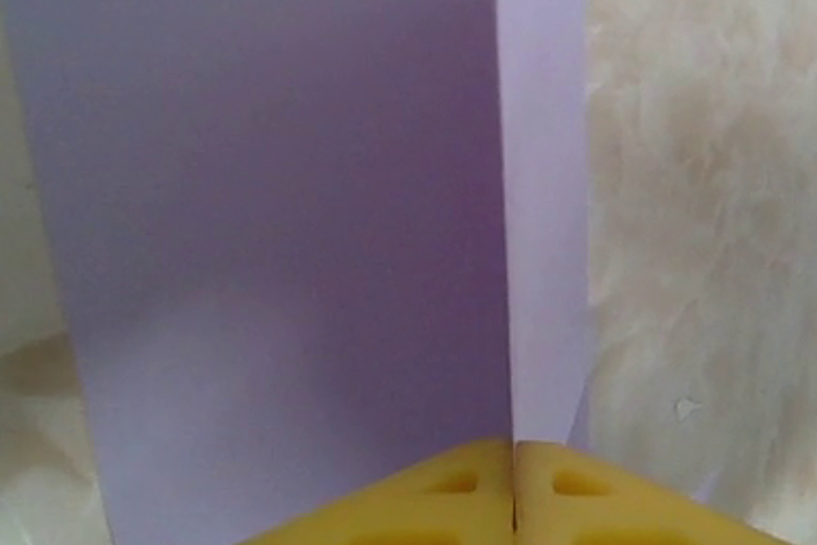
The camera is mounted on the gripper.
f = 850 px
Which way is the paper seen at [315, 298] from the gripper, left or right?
Left
